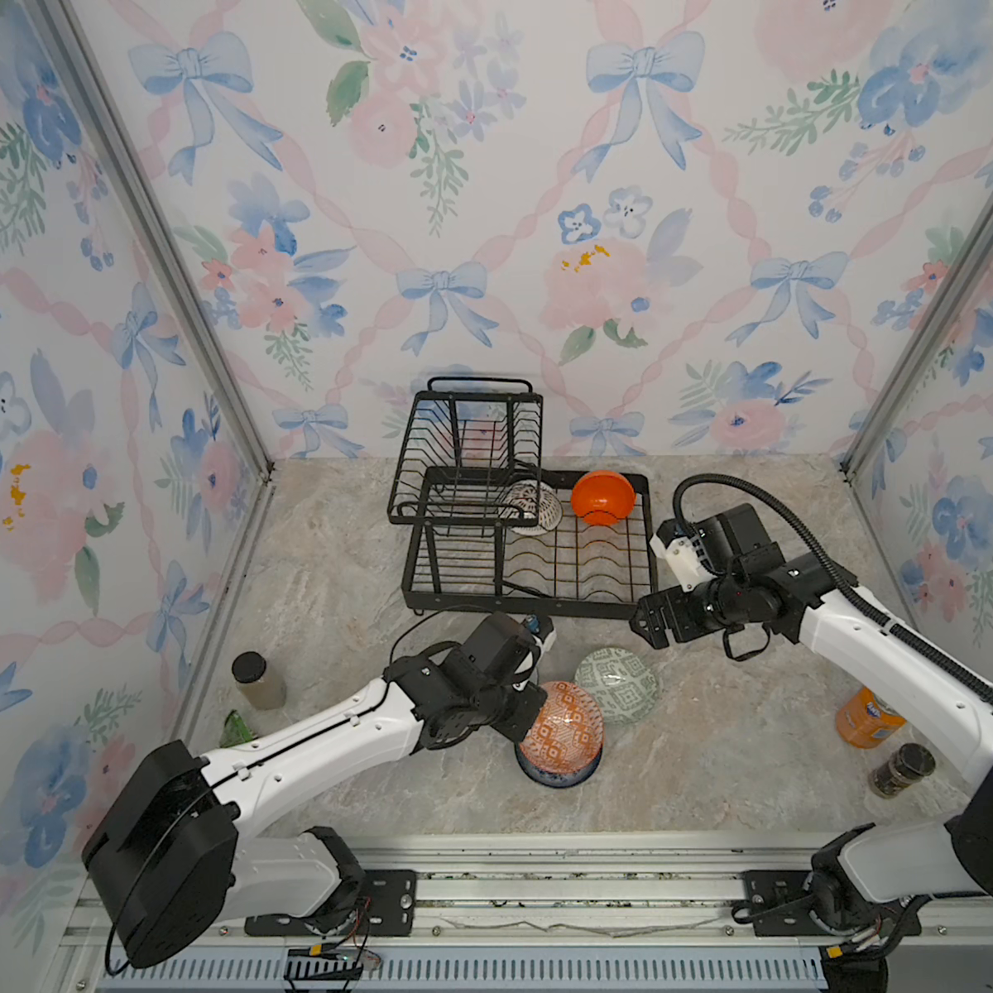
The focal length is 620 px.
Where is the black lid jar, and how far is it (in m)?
(250, 672), 0.844 m
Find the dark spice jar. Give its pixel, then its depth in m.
(897, 774), 0.786 m
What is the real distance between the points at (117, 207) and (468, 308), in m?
0.499
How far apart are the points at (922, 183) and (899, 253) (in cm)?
9.9
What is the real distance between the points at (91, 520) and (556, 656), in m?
0.657
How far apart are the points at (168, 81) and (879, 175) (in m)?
0.943
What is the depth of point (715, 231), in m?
0.923
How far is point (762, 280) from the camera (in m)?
0.980
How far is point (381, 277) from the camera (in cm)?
97.2
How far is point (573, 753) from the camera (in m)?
0.824
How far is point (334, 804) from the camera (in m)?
0.828
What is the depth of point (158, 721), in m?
0.932
